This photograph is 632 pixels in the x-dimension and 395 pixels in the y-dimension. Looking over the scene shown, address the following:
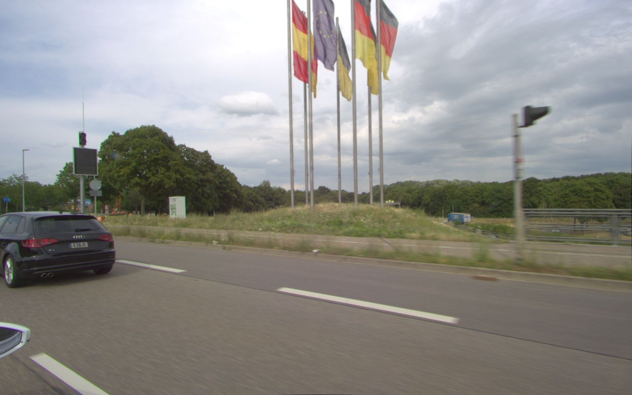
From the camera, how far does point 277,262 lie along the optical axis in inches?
359

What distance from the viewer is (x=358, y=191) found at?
83.3 ft

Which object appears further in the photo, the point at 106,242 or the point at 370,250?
the point at 370,250

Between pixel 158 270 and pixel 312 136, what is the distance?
19488mm

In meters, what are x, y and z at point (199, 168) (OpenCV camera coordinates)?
(-20.17, -5.88, 56.01)

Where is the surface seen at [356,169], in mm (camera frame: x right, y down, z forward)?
(3124, -2573, 25349)

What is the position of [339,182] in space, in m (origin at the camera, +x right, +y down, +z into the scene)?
(2.42, -2.06, 33.15)

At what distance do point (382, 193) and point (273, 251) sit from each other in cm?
1871

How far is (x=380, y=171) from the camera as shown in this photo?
27758 millimetres

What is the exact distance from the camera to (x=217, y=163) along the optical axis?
66.8m

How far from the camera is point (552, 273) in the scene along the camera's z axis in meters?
6.78

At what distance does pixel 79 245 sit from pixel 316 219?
15.9 meters

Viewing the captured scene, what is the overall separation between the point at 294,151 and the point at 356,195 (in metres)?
7.32

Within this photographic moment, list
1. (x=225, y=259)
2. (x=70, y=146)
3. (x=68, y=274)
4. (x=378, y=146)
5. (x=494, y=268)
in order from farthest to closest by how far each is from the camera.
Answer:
(x=378, y=146) > (x=70, y=146) > (x=225, y=259) > (x=494, y=268) > (x=68, y=274)

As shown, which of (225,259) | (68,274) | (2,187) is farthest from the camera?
(2,187)

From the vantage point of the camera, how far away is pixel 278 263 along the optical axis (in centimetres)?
875

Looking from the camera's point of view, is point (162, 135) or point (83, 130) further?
point (162, 135)

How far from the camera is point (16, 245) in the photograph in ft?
19.9

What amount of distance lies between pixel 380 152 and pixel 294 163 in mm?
7586

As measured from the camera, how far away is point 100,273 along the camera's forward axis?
7.31m

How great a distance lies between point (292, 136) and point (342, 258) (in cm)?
2104

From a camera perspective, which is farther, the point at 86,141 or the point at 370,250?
the point at 86,141

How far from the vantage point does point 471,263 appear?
25.1 ft
